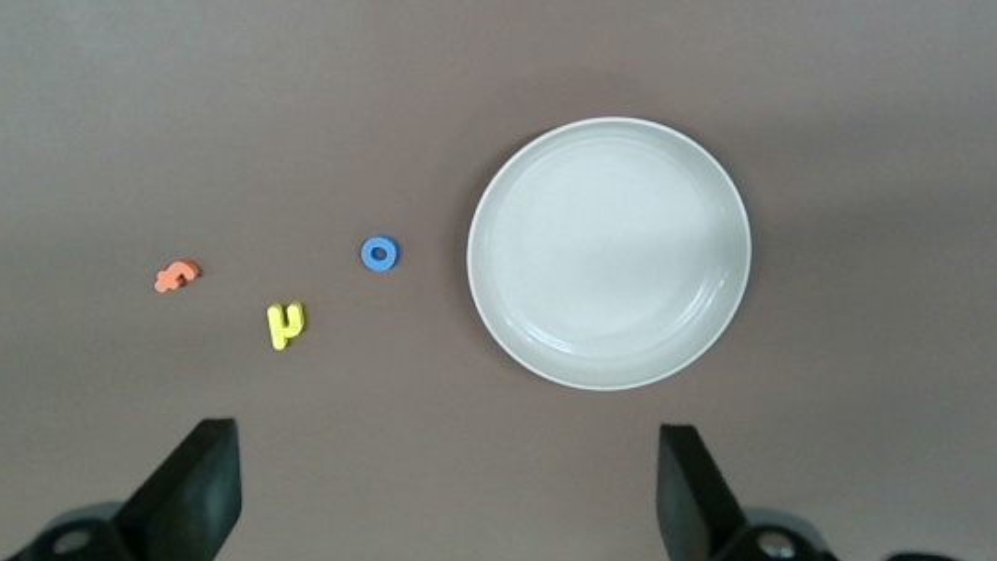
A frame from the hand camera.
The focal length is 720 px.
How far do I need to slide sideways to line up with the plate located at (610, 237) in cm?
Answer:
right 9.2 centimeters
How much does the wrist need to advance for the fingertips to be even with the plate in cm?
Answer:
35.0 centimeters
